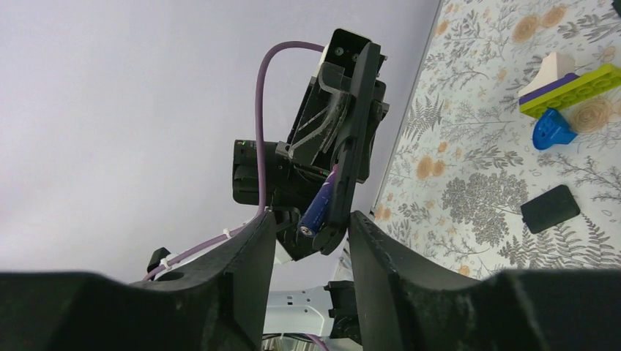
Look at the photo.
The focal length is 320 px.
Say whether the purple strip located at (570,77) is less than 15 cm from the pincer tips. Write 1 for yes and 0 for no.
0
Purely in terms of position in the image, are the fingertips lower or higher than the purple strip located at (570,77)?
lower
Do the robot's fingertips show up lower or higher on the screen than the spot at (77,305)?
higher
